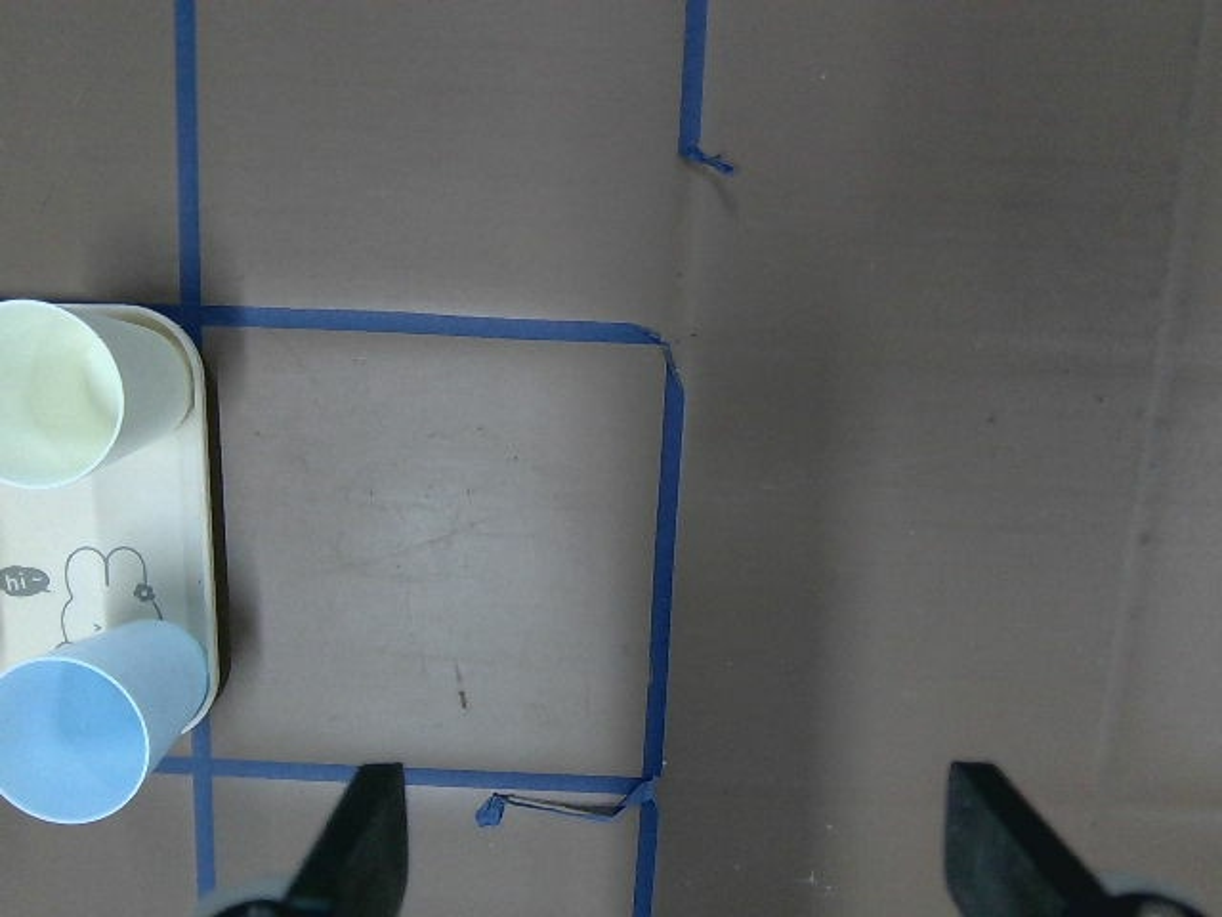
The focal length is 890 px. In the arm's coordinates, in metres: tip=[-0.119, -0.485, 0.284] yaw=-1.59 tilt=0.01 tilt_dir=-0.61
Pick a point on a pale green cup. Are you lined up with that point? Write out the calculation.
Pale green cup: pixel (67, 392)
Where the gripper would land: (642, 514)
Gap right in the picture ≈ -0.286 m
Gap up in the picture ≈ 0.069 m
Picture right, in the arm's axes = (cos(yaw), sin(yaw)) = (cos(-1.59), sin(-1.59)) = (-0.019, -1.000)
Picture up, in the arm's axes = (-sin(yaw), cos(yaw)) = (1.000, -0.019)
Move = gap right × picture right + gap up × picture up = -0.286 × (-0.019, -1.000) + 0.069 × (1.000, -0.019) = (0.074, 0.285) m
New position = tip + move = (-0.119, -0.485) + (0.074, 0.285) = (-0.045, -0.200) m
Distance to move = √(0.074² + 0.285²) = 0.294 m
Lined up (within 0.02 m)? 0.294 ≥ 0.02, so no
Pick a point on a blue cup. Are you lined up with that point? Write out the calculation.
Blue cup: pixel (86, 738)
Where the gripper would land: (642, 514)
Gap right in the picture ≈ -0.275 m
Gap up in the picture ≈ -0.099 m
Picture right, in the arm's axes = (cos(yaw), sin(yaw)) = (cos(-1.59), sin(-1.59)) = (-0.019, -1.000)
Picture up, in the arm's axes = (-sin(yaw), cos(yaw)) = (1.000, -0.019)
Move = gap right × picture right + gap up × picture up = -0.275 × (-0.019, -1.000) + (-0.099) × (1.000, -0.019) = (-0.094, 0.277) m
New position = tip + move = (-0.119, -0.485) + (-0.094, 0.277) = (-0.213, -0.208) m
Distance to move = √((-0.094)² + 0.277²) = 0.293 m
Lined up (within 0.02 m)? 0.293 ≥ 0.02, so no
